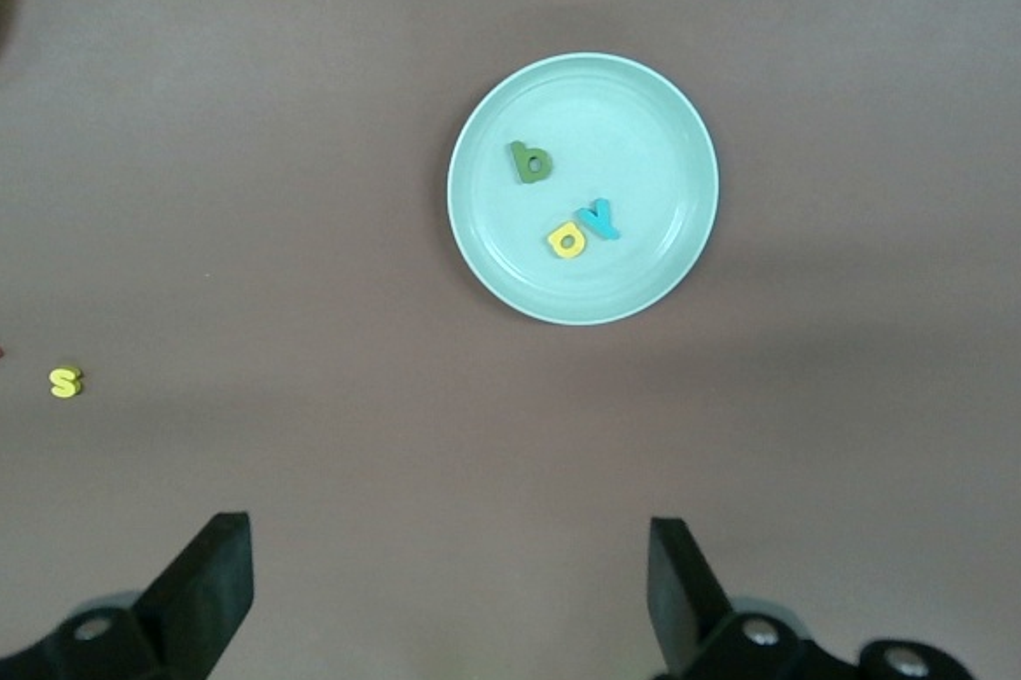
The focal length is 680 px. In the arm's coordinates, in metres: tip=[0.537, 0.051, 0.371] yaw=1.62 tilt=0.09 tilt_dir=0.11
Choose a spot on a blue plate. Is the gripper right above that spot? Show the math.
Blue plate: at (623, 138)
Spot straight below the gripper: (478, 269)
Gap right in the image ≈ 0.109 m
Gap up in the image ≈ 0.094 m
Image right, in the arm's axes = (cos(yaw), sin(yaw)) = (cos(1.62), sin(1.62)) = (-0.049, 0.999)
Image up, in the arm's axes = (-sin(yaw), cos(yaw)) = (-0.999, -0.049)
Move = gap right * image right + gap up * image up = 0.109 * (-0.049, 0.999) + 0.094 * (-0.999, -0.049) = (-0.099, 0.104) m
New position = tip + move = (0.537, 0.051) + (-0.099, 0.104) = (0.438, 0.155) m
Distance to move = sqrt((-0.099)^2 + 0.104^2) = 0.144 m
Lined up (within 0.02 m)? 0.144 >= 0.02, so no
